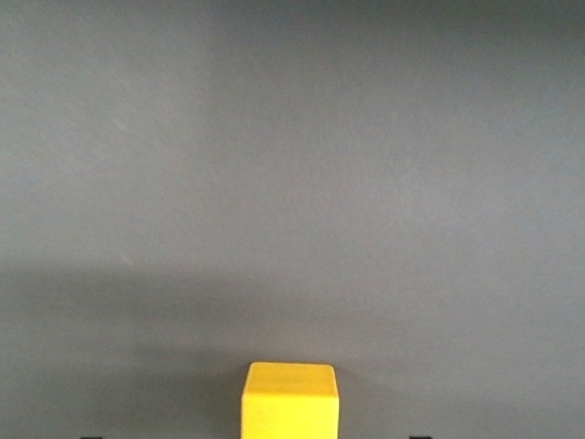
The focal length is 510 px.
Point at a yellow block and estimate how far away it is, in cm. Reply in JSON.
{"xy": [290, 398], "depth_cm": 25.5}
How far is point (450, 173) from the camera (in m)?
0.29
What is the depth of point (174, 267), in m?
0.30
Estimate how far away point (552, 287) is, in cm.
30.2
